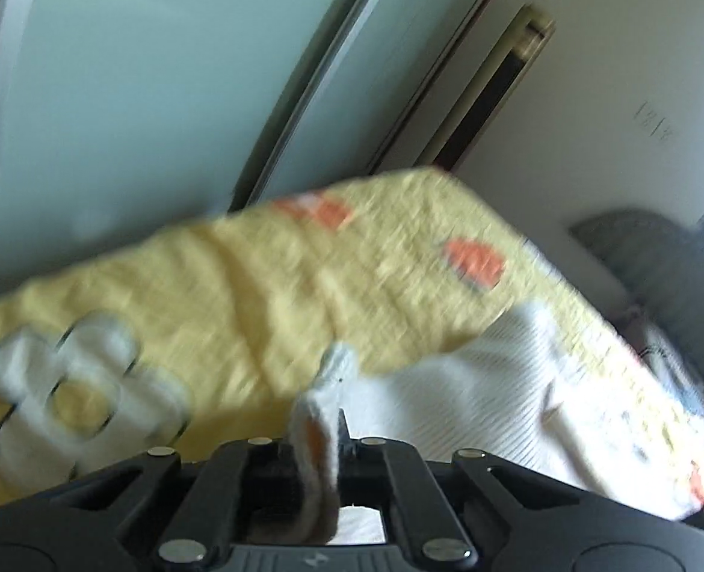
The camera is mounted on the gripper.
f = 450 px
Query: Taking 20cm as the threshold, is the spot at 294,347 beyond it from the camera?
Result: yes
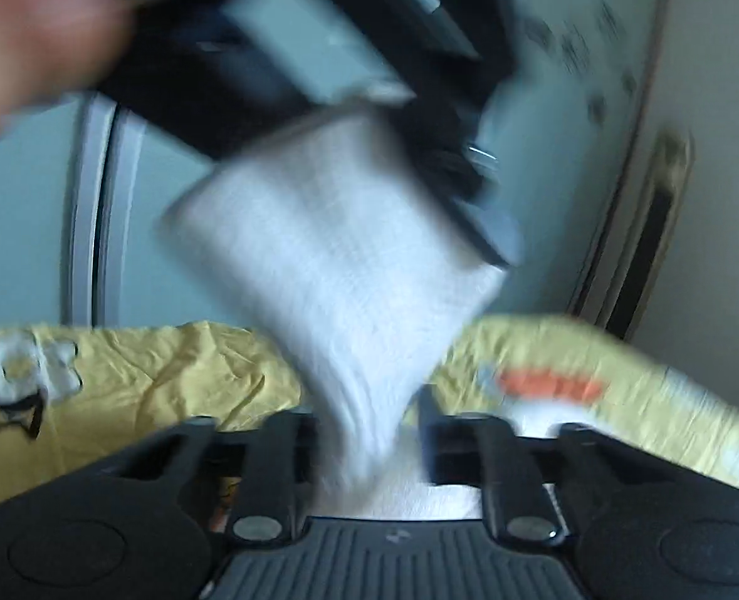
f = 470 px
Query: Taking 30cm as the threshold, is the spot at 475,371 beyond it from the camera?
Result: yes
